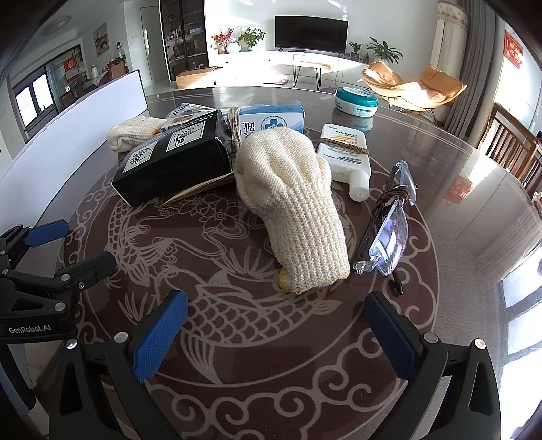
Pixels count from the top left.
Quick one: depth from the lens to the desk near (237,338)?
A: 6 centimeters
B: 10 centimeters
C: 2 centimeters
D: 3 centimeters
B
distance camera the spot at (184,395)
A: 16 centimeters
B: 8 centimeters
B
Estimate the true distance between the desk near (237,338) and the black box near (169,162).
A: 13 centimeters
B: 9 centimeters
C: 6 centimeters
A
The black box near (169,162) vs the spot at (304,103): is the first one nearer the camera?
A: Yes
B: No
A
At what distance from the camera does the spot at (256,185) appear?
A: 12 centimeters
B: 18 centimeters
A
